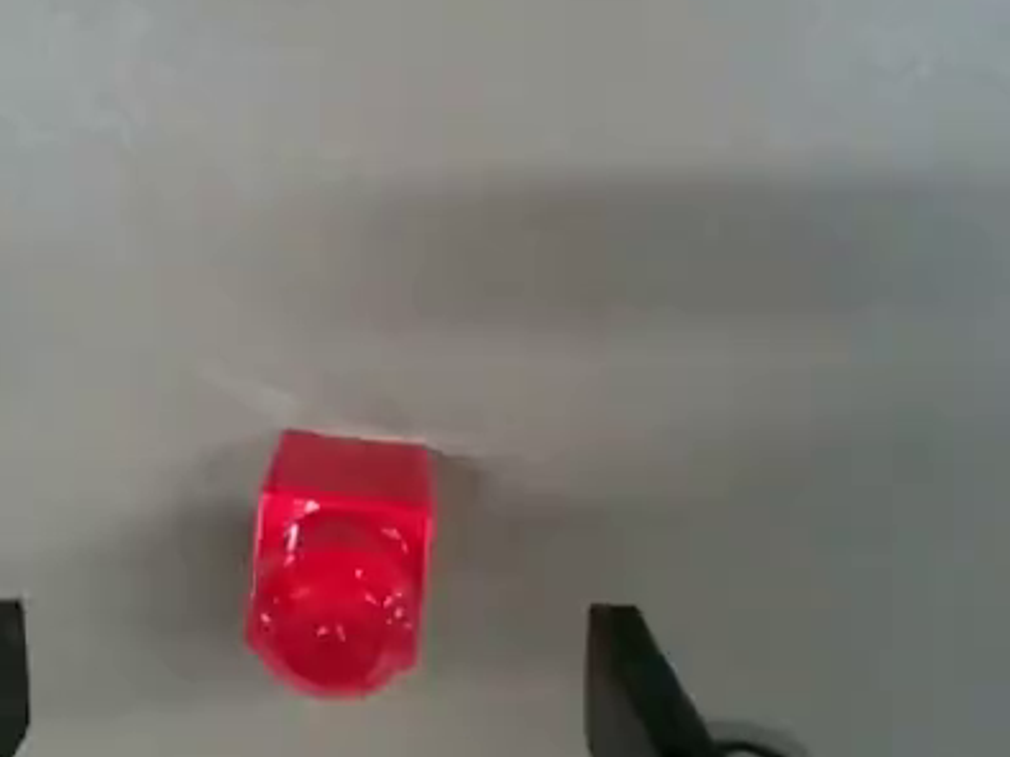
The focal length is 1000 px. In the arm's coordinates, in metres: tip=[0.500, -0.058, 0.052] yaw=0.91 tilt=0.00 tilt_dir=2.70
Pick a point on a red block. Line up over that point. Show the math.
Red block: pixel (343, 558)
Spot straight below the gripper: (314, 609)
Offset right in the image ≈ 0.005 m
Offset up in the image ≈ 0.008 m
Image right, in the arm's axes = (cos(yaw), sin(yaw)) = (cos(0.91), sin(0.91)) = (0.614, 0.790)
Image up, in the arm's axes = (-sin(yaw), cos(yaw)) = (-0.790, 0.614)
Move = offset right × image right + offset up × image up = 0.005 × (0.614, 0.790) + 0.008 × (-0.790, 0.614) = (-0.003, 0.009) m
New position = tip + move = (0.500, -0.058) + (-0.003, 0.009) = (0.497, -0.049) m
Length of the move = √((-0.003)² + 0.009²) = 0.009 m
Lined up already (within 0.02 m)? 0.009 < 0.02, so yes
